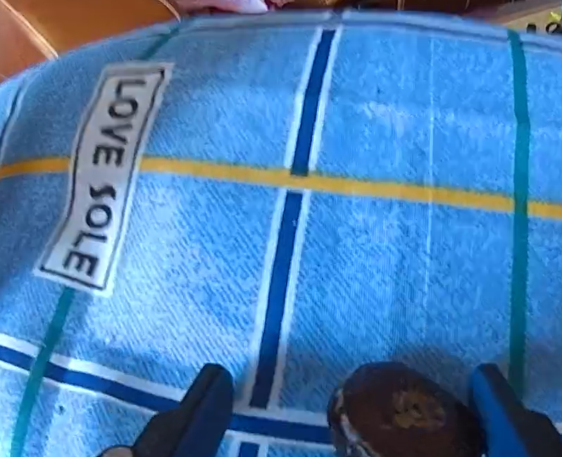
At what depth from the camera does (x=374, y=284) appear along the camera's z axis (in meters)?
0.131

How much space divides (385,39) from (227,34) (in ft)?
0.221

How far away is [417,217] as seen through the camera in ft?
0.445

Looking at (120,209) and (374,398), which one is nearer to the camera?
(374,398)

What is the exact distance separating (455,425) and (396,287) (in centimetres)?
4.9

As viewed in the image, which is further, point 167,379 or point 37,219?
point 37,219

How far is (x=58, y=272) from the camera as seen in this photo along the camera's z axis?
0.147m

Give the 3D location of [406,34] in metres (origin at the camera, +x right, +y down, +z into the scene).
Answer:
(0.049, -0.080, 0.159)

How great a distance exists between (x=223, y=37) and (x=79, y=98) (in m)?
0.069

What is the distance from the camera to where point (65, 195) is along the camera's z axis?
0.161 metres

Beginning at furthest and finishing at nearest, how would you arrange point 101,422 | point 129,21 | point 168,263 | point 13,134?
point 129,21 > point 13,134 > point 168,263 > point 101,422

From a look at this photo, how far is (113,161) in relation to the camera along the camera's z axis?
0.160 meters

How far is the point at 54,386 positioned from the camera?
0.122 m

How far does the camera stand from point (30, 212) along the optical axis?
16.3cm

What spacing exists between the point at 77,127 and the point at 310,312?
126 millimetres

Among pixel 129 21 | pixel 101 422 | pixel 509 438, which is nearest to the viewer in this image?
pixel 509 438

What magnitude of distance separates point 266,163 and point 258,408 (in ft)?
0.266

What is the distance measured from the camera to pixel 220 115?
157 mm

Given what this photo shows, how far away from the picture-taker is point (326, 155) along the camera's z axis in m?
0.147

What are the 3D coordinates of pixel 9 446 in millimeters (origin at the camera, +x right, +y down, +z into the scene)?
(-94, 68, 109)

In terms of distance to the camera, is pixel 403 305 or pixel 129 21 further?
pixel 129 21

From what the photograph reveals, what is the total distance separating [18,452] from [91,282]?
6.6cm

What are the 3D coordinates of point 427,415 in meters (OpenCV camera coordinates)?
(0.034, 0.045, 0.092)
